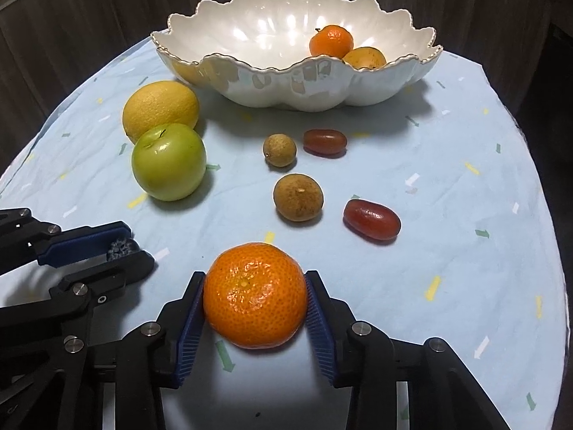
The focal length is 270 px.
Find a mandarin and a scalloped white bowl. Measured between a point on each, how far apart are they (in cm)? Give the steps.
Mandarin: at (254, 289), depth ≈ 9.5 cm
Scalloped white bowl: at (245, 48), depth ≈ 28.9 cm
Gap in the image plane ≈ 22.9 cm
Depth gap = 28.9 − 9.5 = 19.4 cm
Straight-line distance = √(gap in the image plane² + depth gap²) = √(22.9² + 19.4²) = 30.0 cm
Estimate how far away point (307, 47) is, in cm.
28.2
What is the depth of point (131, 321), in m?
0.122
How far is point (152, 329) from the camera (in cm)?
7.6
